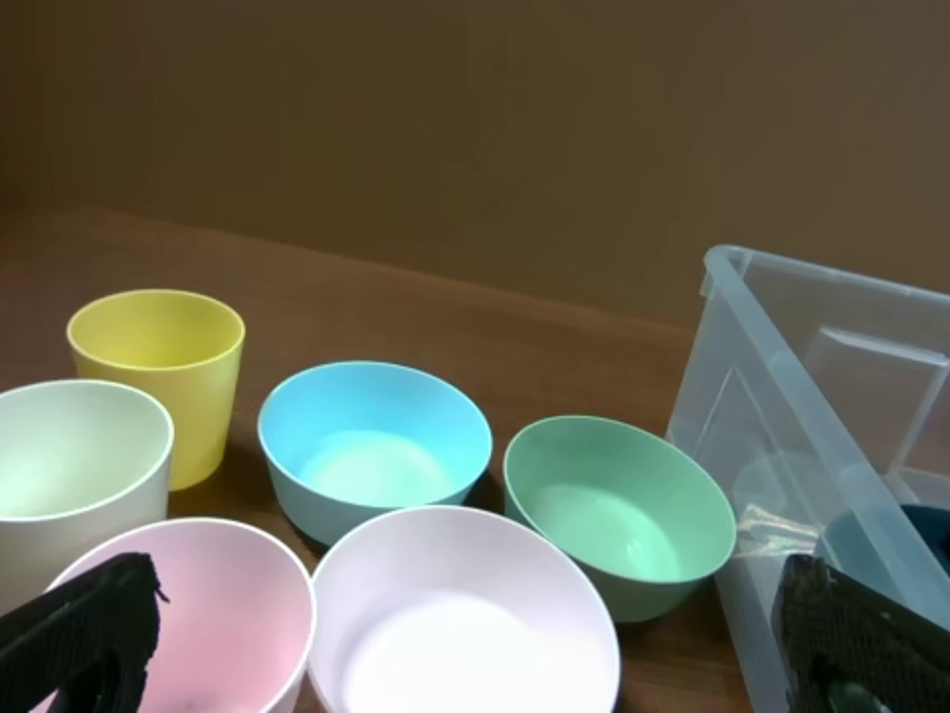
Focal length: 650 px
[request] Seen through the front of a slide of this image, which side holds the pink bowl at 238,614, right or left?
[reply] Left
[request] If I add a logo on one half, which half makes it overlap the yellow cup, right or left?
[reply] Left
